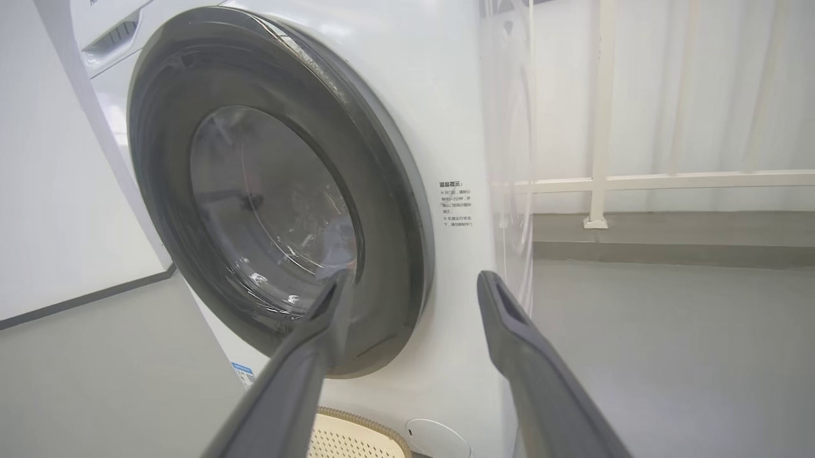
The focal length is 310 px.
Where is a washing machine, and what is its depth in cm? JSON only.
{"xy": [293, 109], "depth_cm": 30.4}
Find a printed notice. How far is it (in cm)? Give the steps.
Position in the image: (456, 202)
Edges: (454, 180), (458, 227)
Apparent size = sqrt((458 - 454)**2 + (227 - 180)**2) = 47 px
True size ~ 4.6 cm
Distance = focal length * true size / apparent size = 310 * 4.6 / 47 = 30.3 cm
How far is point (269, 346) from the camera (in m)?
0.507
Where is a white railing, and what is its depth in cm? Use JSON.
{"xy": [745, 179], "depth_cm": 88.5}
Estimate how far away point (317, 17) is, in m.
0.276
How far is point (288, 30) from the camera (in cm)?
26.8
